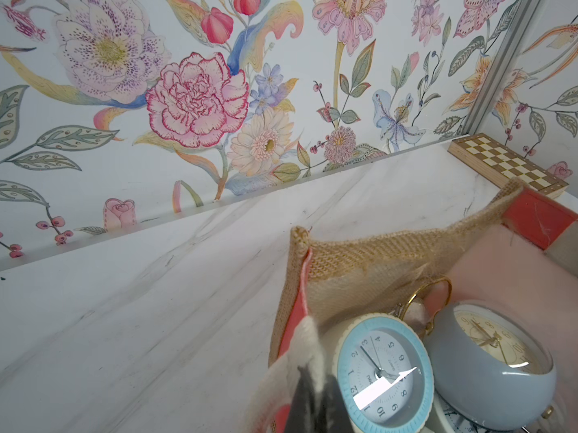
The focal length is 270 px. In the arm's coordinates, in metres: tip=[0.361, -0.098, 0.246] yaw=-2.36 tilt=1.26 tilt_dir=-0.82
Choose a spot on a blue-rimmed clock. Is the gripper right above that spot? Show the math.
Blue-rimmed clock: pixel (382, 380)
Where the gripper would land: (319, 392)
Gap right in the image ≈ 0.053 m
Gap up in the image ≈ 0.038 m
Image right, in the arm's axes = (cos(yaw), sin(yaw)) = (cos(-2.36), sin(-2.36)) = (-0.710, -0.704)
Image up, in the arm's axes = (-sin(yaw), cos(yaw)) = (0.704, -0.710)
Move = gap right × image right + gap up × image up = 0.053 × (-0.710, -0.704) + 0.038 × (0.704, -0.710) = (-0.011, -0.064) m
Goal = tip + move = (0.361, -0.098) + (-0.011, -0.064) = (0.350, -0.162) m
Distance to move = √((-0.011)² + (-0.064)²) = 0.065 m
Lined up (within 0.02 m)? 0.065 ≥ 0.02, so no
